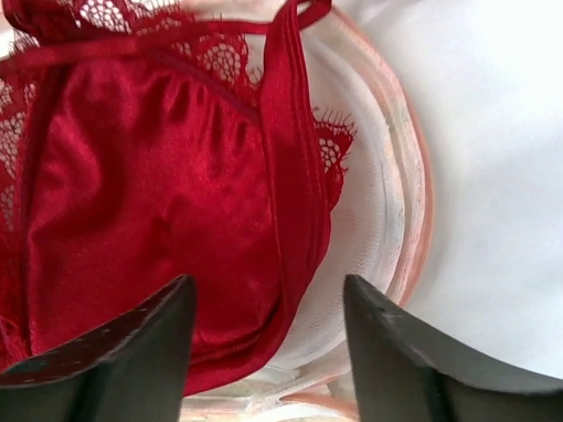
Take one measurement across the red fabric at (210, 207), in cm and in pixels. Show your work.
Real size ~ 14.0 cm
Edge pixels: (210, 21), (210, 388)
Apparent size = 388 - 21 = 367 px
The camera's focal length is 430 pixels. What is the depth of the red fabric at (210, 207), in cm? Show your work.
Depth = focal length * real size / apparent size = 430 * 14.0 / 367 = 16.4 cm
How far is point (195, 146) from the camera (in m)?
0.168
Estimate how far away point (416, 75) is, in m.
0.175
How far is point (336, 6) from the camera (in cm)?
17.8
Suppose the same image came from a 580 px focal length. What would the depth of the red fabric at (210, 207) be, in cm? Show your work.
Depth = focal length * real size / apparent size = 580 * 14.0 / 367 = 22.1 cm
